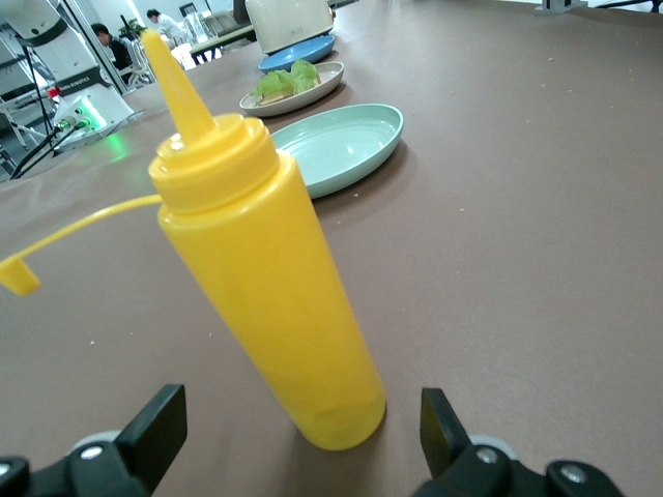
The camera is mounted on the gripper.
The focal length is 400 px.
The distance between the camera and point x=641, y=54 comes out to 0.424 metres.
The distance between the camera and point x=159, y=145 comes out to 0.776 metres.
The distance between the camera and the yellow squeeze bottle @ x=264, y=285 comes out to 0.127 metres.
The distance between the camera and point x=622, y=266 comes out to 0.220 metres.
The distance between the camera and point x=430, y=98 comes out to 0.515 metres.
